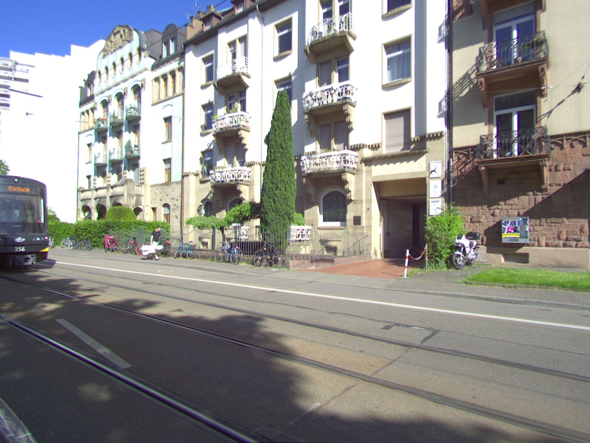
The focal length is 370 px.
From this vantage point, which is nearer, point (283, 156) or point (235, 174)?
point (283, 156)

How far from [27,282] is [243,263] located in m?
7.84

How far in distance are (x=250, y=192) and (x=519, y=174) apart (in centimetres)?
1492

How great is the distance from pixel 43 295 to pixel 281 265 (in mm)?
8352

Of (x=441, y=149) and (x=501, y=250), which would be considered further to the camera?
(x=441, y=149)

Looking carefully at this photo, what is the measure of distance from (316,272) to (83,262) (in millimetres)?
12094

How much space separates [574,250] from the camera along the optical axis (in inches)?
551

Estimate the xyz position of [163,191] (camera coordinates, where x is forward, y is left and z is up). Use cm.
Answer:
(3048, 1096, 241)

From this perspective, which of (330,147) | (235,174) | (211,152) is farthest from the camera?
(211,152)

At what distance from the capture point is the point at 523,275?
10769 mm

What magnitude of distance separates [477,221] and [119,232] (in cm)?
2133

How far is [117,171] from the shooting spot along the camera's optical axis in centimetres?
3520

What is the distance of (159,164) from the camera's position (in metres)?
31.0

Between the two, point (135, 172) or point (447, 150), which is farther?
point (135, 172)

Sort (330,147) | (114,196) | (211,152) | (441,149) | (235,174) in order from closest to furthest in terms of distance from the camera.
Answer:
(441,149) < (330,147) < (235,174) < (211,152) < (114,196)

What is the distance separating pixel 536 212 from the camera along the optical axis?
1479 cm

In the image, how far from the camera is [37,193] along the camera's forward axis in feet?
41.9

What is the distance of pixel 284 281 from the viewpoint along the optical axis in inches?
460

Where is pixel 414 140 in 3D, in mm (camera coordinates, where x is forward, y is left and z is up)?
(17868, -5727, 3768)

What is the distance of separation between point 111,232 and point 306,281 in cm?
1748

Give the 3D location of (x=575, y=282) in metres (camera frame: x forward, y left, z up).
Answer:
(9.59, -7.16, -1.51)

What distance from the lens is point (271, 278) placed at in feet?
41.7

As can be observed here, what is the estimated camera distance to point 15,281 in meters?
10.5
